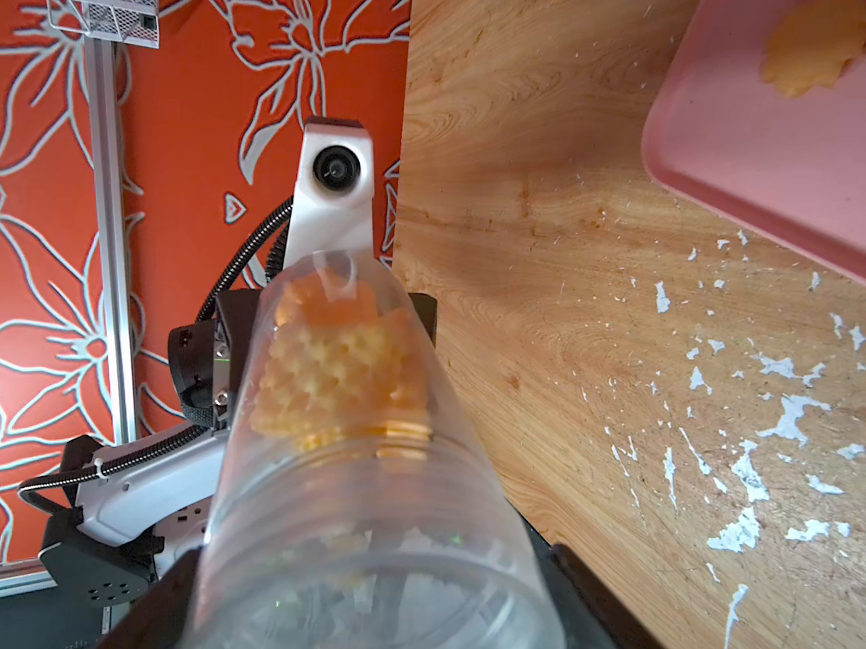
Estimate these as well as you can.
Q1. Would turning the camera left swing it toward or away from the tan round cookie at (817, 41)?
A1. Away from

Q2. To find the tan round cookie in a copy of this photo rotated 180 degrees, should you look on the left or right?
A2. Left

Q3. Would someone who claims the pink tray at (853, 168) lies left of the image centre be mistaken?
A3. Yes

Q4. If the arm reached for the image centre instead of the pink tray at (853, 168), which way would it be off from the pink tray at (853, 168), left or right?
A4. Left

